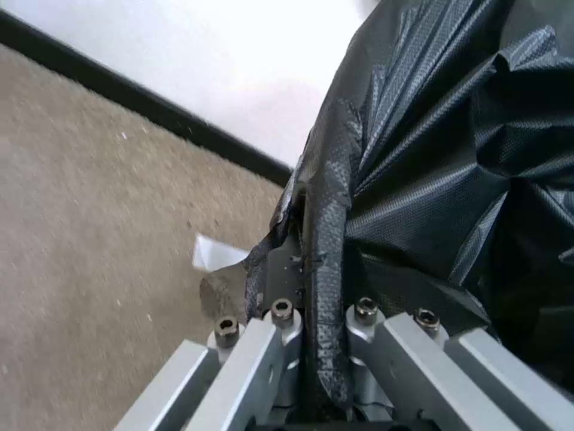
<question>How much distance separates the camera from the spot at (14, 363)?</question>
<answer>About 37.2 cm.</answer>
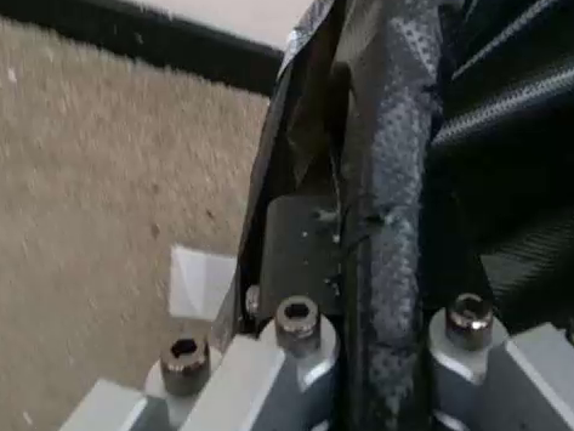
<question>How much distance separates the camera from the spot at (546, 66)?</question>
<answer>About 15.0 cm.</answer>
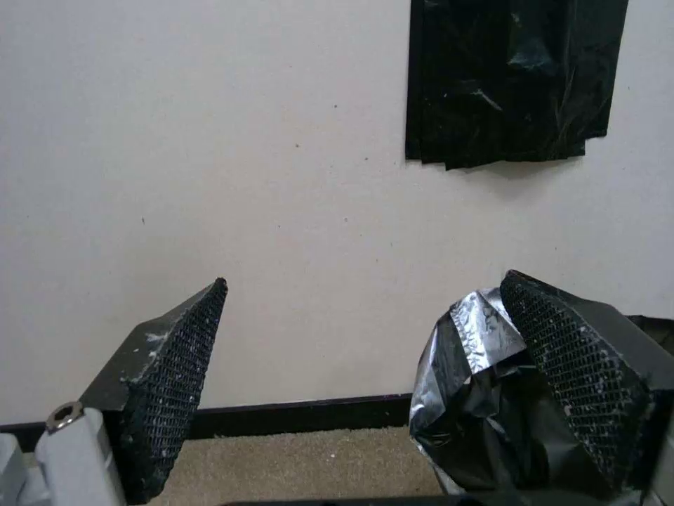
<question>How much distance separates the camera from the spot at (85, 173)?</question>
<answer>About 53.8 cm.</answer>
